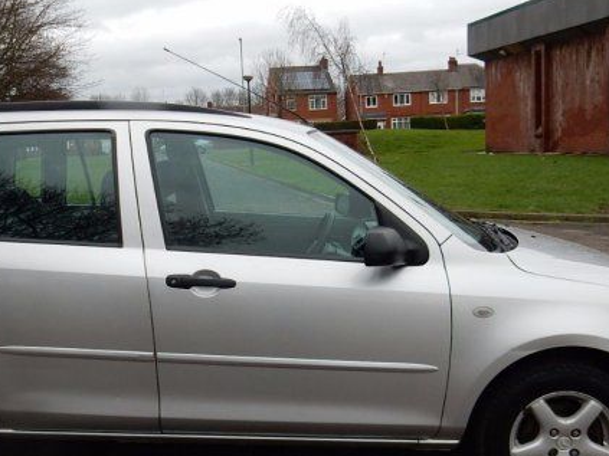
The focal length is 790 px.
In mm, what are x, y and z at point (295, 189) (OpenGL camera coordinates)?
(-41, 175, -3564)

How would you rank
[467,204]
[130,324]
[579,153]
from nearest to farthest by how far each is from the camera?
[130,324], [467,204], [579,153]

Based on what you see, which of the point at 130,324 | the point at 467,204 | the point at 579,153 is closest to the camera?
the point at 130,324

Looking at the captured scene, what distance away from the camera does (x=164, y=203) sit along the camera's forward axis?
11.0 ft

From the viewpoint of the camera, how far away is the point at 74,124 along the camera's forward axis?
11.3ft

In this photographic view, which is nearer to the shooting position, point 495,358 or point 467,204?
point 495,358

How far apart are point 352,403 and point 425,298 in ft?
1.75

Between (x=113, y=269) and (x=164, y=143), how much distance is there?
2.01ft

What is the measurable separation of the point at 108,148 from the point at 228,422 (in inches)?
51.0

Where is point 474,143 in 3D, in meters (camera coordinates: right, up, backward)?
(8.62, 4.33, -41.14)

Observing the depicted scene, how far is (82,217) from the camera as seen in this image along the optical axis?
11.1ft

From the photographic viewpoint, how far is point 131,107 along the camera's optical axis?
3.53 m

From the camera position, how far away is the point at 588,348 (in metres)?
3.31

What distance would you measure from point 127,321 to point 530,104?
95.3ft

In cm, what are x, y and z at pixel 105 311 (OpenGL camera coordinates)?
(-83, -35, -323)

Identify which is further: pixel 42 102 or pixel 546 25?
pixel 546 25

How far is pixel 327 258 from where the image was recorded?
10.9ft

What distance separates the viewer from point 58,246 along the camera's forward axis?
331 cm

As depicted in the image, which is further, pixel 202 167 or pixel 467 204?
pixel 467 204

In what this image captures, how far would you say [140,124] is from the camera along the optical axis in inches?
135

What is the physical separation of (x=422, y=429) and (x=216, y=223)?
1228 millimetres

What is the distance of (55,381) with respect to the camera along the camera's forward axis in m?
3.30

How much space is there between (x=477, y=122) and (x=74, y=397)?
6284cm
